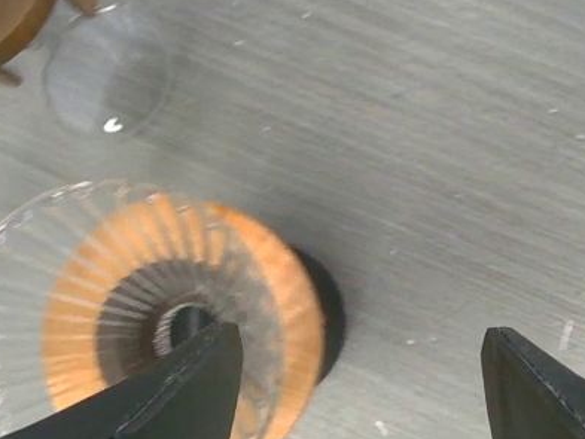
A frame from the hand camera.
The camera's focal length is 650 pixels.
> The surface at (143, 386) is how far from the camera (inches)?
4.2 inches
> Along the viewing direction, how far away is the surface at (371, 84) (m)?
0.375 metres
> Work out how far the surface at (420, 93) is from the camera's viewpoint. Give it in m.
0.369 metres
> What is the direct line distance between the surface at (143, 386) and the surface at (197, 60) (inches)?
12.4 inches
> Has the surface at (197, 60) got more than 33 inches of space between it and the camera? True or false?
False
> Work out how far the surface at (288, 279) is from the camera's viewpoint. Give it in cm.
22.5 centimetres
